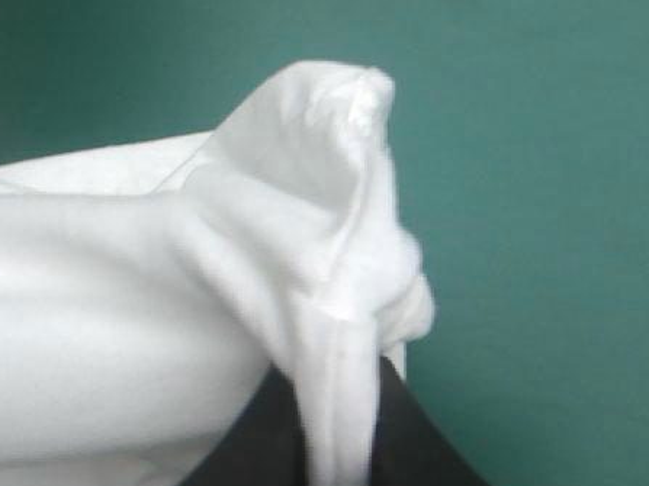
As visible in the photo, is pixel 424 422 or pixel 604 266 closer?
pixel 424 422

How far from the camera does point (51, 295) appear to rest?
156 millimetres

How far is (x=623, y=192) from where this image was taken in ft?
0.647

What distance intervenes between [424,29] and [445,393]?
0.338ft

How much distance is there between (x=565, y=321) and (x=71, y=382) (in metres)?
0.124

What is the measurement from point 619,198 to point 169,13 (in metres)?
0.139

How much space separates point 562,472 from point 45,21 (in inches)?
7.55

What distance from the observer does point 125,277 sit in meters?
0.154

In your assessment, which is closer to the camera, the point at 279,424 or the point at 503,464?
the point at 279,424

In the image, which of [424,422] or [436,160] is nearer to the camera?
[424,422]

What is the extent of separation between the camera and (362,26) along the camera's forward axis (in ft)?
0.680

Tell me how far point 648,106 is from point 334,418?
14.9cm

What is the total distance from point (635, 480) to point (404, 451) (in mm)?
125

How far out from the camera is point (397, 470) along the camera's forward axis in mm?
84

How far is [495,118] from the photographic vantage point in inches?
7.94

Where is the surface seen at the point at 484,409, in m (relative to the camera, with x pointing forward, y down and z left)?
(0.191, 0.044, -0.042)

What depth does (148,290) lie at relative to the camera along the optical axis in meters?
0.153

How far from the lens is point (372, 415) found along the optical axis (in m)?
0.098

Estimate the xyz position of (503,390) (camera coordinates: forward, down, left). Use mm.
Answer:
(191, 39, -47)

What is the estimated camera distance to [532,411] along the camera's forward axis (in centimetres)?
19.0

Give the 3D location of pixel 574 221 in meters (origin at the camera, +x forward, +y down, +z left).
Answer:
(0.197, -0.006, -0.068)
